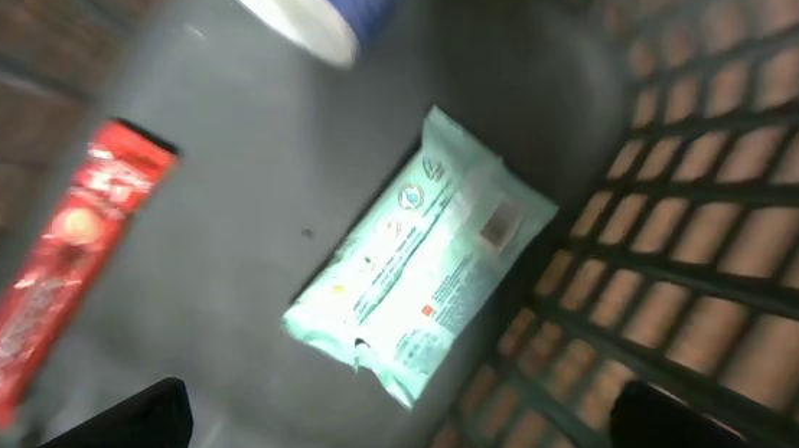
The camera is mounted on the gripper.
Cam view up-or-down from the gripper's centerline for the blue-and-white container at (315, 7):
up
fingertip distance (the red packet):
212 millimetres
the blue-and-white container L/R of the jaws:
left
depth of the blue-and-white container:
187 millimetres
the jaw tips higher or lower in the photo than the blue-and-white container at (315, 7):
lower
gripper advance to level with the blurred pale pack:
139 millimetres
